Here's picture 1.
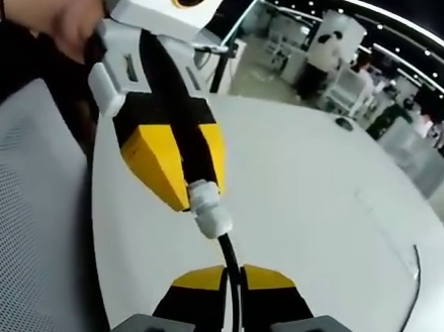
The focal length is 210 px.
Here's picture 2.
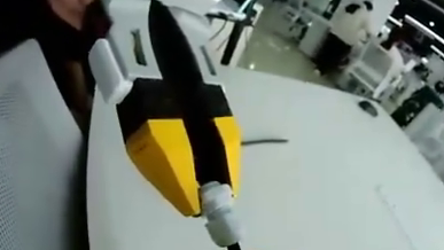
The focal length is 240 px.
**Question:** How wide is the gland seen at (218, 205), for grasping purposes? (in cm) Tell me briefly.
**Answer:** About 1.4 centimeters, judging by the image.

